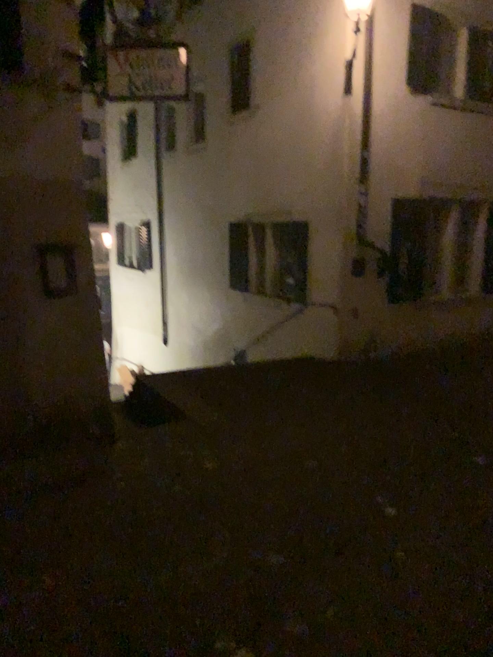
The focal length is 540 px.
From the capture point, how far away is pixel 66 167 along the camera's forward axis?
4.51 m

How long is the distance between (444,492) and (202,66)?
4050 millimetres

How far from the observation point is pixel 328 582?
298 centimetres

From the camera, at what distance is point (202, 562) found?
3.09 metres

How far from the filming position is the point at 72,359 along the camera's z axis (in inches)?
183

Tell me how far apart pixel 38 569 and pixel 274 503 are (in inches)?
67.3

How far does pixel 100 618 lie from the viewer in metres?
2.51

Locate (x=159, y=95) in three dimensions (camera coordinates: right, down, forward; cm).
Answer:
(-73, -191, 460)

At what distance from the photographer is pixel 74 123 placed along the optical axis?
14.9ft

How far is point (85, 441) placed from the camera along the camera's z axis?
494cm

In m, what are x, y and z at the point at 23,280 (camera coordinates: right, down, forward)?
(-1.72, -0.32, 4.22)

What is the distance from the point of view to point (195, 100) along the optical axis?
4.64 m

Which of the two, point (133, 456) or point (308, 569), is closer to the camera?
point (308, 569)

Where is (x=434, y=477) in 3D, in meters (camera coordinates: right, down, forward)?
(1.59, 1.31, 4.59)

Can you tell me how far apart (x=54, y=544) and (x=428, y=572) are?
2145 millimetres

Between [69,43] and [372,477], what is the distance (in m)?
4.31

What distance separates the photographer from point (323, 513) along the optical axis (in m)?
3.83

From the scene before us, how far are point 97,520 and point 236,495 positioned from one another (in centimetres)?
105

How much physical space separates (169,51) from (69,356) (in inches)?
105
